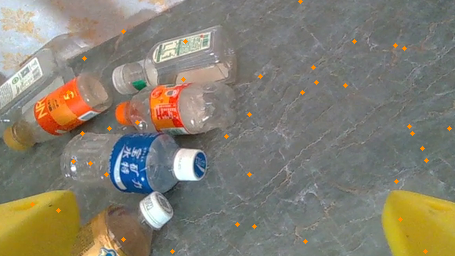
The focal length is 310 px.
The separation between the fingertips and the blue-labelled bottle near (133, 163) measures 223 mm.
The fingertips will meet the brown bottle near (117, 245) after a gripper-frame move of 95 mm to the left, 160 mm down and 106 mm forward.
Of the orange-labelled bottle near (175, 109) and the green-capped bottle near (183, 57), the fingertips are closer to the orange-labelled bottle.
